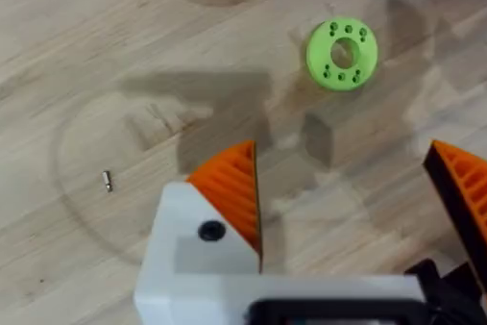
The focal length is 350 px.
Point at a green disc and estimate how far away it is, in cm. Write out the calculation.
Pixel: (346, 30)
Endpoints: (341, 17), (341, 89)
Size in pixels = 89 - 17 = 72 px
Physical size ≈ 8.8 cm
Depth = focal length * physical size / size in pixels = 350 * 8.8 / 72 = 42.8 cm
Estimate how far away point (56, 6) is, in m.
0.40
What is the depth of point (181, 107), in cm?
42.8
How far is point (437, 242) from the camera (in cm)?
49.2
